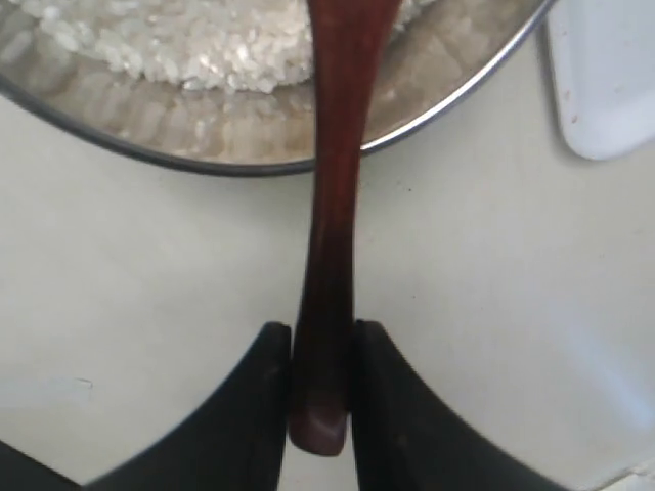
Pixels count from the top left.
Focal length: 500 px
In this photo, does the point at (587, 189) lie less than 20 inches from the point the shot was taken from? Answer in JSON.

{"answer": true}

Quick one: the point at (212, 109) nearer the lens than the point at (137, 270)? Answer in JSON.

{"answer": true}

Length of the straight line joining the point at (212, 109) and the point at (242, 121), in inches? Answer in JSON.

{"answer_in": 0.3}

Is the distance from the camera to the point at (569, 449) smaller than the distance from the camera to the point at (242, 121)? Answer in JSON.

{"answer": false}

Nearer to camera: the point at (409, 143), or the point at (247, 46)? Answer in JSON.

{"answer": "point at (247, 46)"}

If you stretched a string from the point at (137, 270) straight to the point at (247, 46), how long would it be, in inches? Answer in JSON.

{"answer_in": 4.9}

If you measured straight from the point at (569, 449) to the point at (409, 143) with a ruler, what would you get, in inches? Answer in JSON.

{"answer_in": 15.7}

